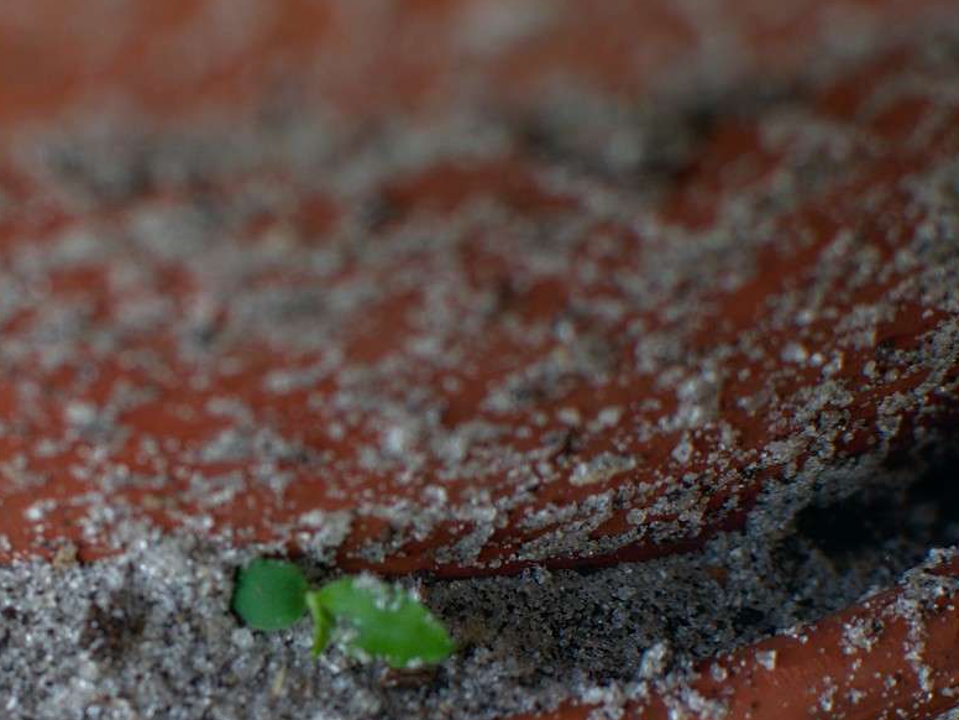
How far from the camera would you say the green sprout in sand at column 340, row 612 is (inches)? Number only.
=> 7
